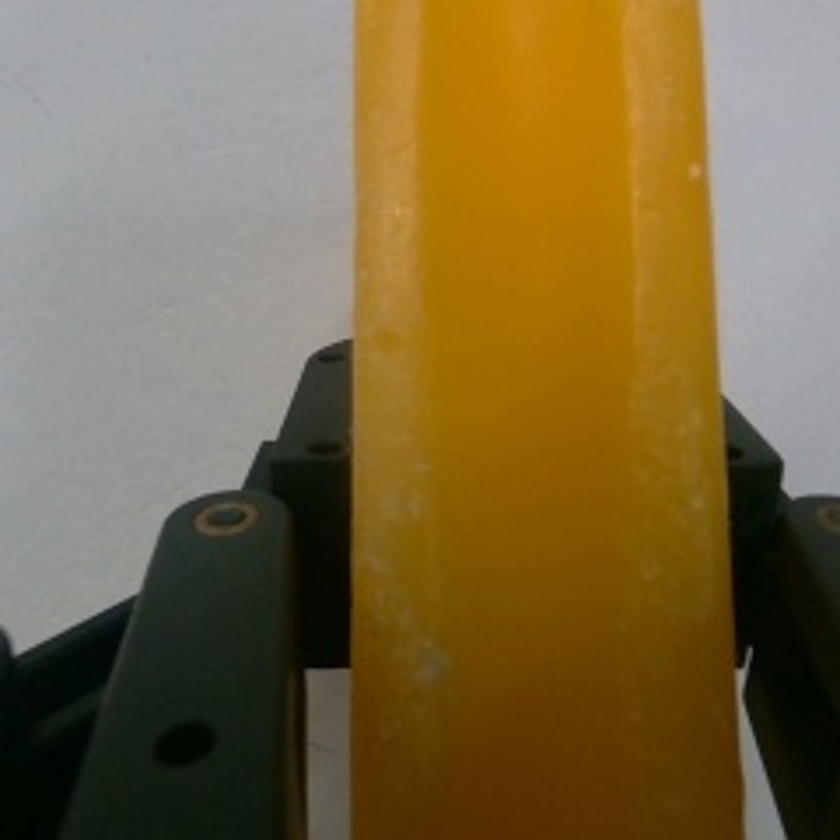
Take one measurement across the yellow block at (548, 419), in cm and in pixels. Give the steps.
Actual size ≈ 3.5 cm
Opposite edges: (355, 419), (719, 419)
Size in the image = 719 - 355 = 364 px
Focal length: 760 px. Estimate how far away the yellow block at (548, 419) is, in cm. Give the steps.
Depth = focal length × actual size / size in the image = 760 × 3.5 / 364 = 7.3 cm
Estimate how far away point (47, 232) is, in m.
0.13
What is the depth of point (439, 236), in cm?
7.2
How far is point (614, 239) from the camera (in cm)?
7.2
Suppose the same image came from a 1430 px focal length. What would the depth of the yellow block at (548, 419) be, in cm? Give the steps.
Depth = focal length × actual size / size in the image = 1430 × 3.5 / 364 = 13.8 cm
